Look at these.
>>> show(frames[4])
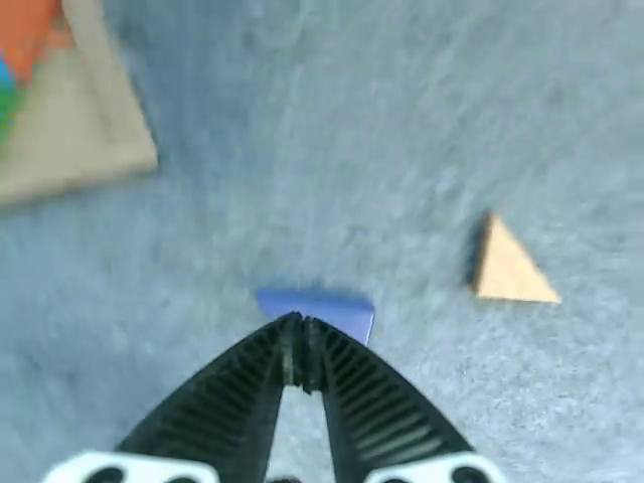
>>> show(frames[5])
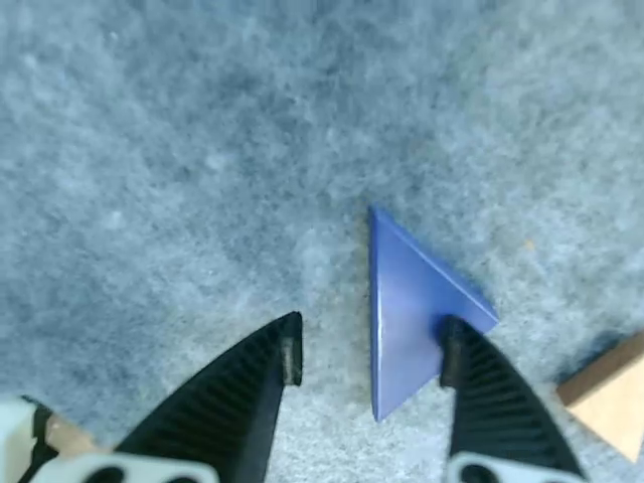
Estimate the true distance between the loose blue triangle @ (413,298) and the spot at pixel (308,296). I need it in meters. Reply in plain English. It comes to 0.027 m.
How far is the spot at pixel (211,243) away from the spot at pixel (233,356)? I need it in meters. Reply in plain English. 0.028 m or so.
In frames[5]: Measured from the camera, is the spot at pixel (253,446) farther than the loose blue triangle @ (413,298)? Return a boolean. false
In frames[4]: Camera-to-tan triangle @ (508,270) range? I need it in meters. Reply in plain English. Roughly 0.174 m from the viewpoint.
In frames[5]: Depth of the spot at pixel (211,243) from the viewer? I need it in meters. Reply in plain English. Approximately 0.111 m.
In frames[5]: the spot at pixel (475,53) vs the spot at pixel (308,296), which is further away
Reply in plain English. That would be the spot at pixel (308,296).
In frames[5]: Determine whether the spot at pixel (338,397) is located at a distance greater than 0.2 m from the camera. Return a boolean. false
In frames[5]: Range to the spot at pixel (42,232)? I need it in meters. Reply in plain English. Close to 0.112 m.
